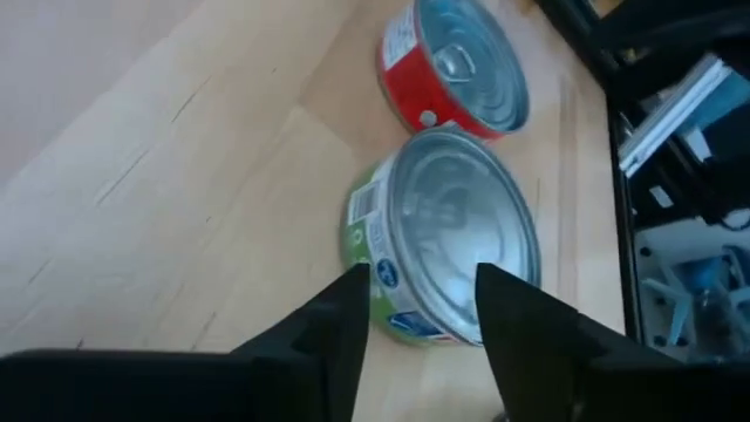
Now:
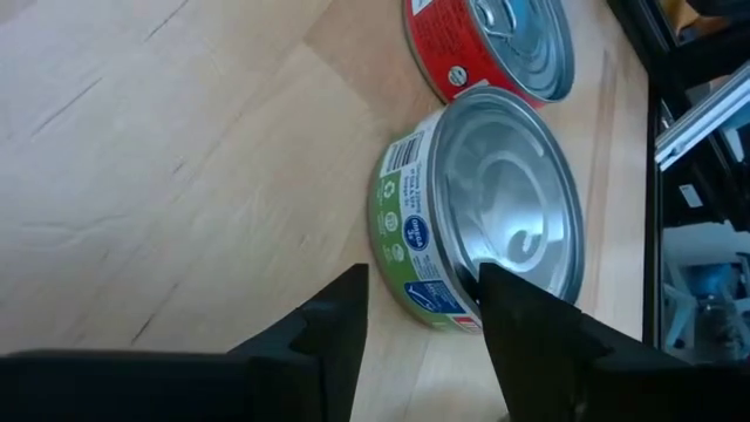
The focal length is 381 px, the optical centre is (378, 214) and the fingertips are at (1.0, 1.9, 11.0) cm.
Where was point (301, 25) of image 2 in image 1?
[295, 90]
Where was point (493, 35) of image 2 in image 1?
[455, 82]
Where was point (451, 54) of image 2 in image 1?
[421, 101]
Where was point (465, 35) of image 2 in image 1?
[431, 86]
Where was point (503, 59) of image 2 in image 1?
[465, 101]
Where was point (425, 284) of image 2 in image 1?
[403, 315]
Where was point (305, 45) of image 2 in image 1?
[299, 106]
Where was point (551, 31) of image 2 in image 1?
[506, 70]
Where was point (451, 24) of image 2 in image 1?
[418, 77]
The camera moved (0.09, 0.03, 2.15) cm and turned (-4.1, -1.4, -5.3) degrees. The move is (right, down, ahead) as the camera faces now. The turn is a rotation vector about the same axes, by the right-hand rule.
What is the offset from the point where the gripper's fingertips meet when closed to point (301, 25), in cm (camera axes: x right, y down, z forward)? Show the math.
Match in image 1: (295, 90)
Lens distortion: small
With the camera's turn undone = (295, 90) rotated by (4.1, 1.4, 5.3) degrees = (316, 53)
Disparity in y = 53 - 25 = 28 px
Pixels from centre = 53 - 214 = -161 px
Depth = (focal length * move down - pixels from centre * move ahead) / disparity = (381 * 0.03 - (-161) * 2.15) / 28 = (11.43 - (-346.15)) / 28 = 357.58 / 28 = 12.8 cm
Right of the camera = (x - centre x) * depth / focal length = (301 - 378) * 12.8 / 381 = -2.6 cm
Down from the camera = (y - centre y) * depth / focal length = (25 - 214) * 12.8 / 381 = -6.3 cm
Offset = (right, down, depth) - fingertips = (-2.6, -6.3, 12.8) - (1.0, 1.9, 11.0) = (-3.6, -8.2, 1.8) cm
Between the fingers? no
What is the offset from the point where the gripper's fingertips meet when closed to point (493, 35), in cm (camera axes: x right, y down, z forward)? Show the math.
Match in image 1: (455, 82)
Lens distortion: small
With the camera's turn undone = (455, 82) rotated by (4.1, 1.4, 5.3) degrees = (481, 58)
Disparity in y = 58 - 35 = 23 px
Pixels from centre = 58 - 214 = -156 px
Depth = (focal length * move down - pixels from centre * move ahead) / disparity = (381 * 0.03 - (-156) * 2.15) / 23 = (11.43 - (-335.4)) / 23 = 346.83 / 23 = 15.1 cm
Right of the camera = (x - centre x) * depth / focal length = (493 - 378) * 15.1 / 381 = 4.6 cm
Down from the camera = (y - centre y) * depth / focal length = (35 - 214) * 15.1 / 381 = -7.1 cm
Offset = (right, down, depth) - fingertips = (4.6, -7.1, 15.1) - (1.0, 1.9, 11.0) = (3.6, -9.0, 4.1) cm
Between the fingers? no
